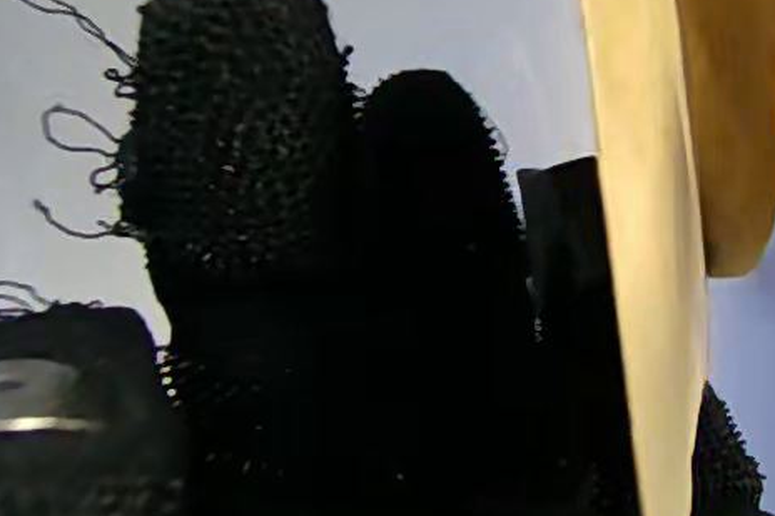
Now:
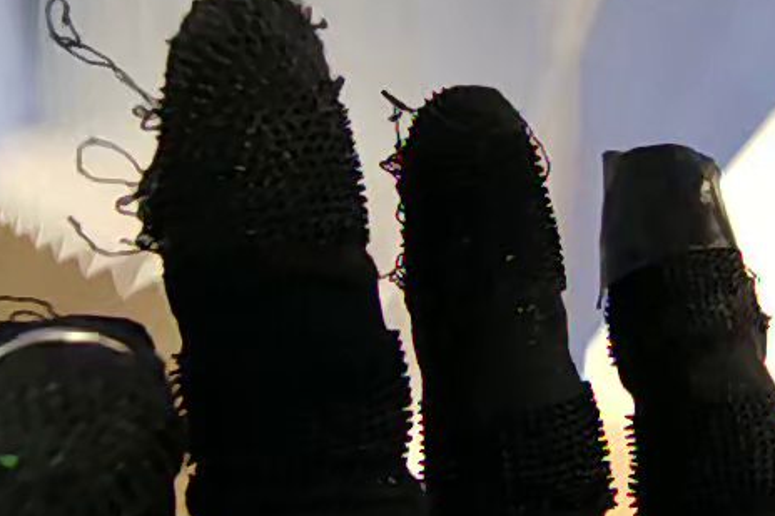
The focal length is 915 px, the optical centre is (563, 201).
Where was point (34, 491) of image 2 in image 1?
on the gripper
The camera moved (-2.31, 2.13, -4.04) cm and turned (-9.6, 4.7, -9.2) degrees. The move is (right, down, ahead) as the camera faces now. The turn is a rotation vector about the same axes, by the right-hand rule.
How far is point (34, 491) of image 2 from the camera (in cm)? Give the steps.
Same point in image 1: it moves with the camera, so can't triangulate
Depth by eye ≈ 6.8 cm
